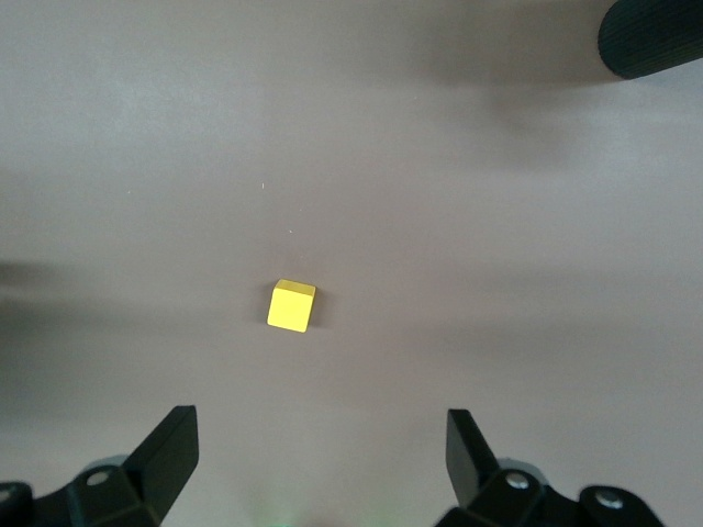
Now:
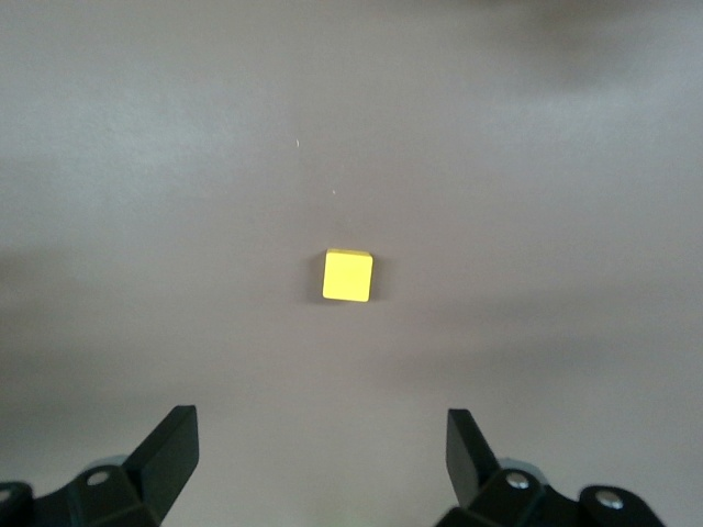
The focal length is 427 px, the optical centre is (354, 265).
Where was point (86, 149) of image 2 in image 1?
[77, 168]
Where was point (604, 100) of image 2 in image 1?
[539, 181]
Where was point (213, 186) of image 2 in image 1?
[186, 213]
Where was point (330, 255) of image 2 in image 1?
[276, 289]
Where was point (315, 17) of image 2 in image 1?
[290, 76]
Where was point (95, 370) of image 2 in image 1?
[70, 354]
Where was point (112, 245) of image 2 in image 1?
[94, 252]
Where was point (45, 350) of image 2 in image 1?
[29, 333]
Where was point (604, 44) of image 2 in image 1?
[546, 132]
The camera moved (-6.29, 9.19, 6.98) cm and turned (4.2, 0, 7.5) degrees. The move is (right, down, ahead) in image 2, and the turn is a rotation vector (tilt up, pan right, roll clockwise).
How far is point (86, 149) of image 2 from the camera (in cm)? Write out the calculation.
Same point in image 1: (77, 168)
Lens distortion: small
Without the rotation = (77, 168) rotated by (-4.2, 0, -7.5) degrees = (72, 237)
Parallax in y = 237 - 149 = 88 px
Pixels from centre = 237 - 265 = -28 px
Depth = (focal length * move down - pixels from centre * move ahead) / parallax = (427 * 9.19 - (-28) * 6.98) / 88 = (3924.13 - (-195.44)) / 88 = 4119.57 / 88 = 46.8 cm
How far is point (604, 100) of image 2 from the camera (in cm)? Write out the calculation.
Same point in image 1: (539, 181)
Lens distortion: small
Without the rotation = (539, 181) rotated by (-4.2, 0, -7.5) degrees = (526, 190)
Parallax in y = 190 - 100 = 90 px
Pixels from centre = 190 - 265 = -75 px
Depth = (focal length * move down - pixels from centre * move ahead) / parallax = (427 * 9.19 - (-75) * 6.98) / 90 = (3924.13 - (-523.5)) / 90 = 4447.63 / 90 = 49.4 cm
